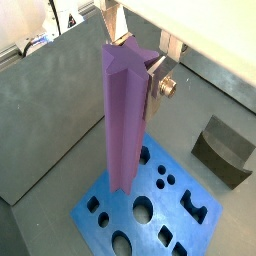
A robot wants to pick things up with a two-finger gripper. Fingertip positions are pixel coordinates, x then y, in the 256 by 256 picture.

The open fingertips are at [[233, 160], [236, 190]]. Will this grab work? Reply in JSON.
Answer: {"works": true}

